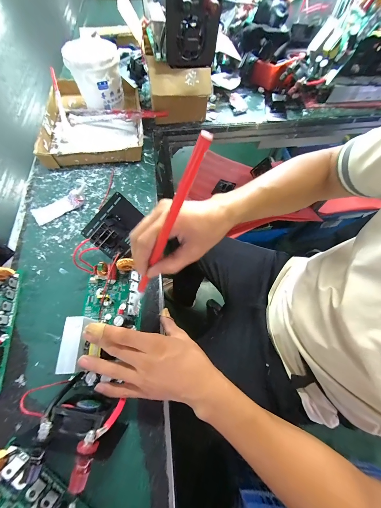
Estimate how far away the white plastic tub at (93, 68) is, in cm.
50.9
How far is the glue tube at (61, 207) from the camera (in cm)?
40.9
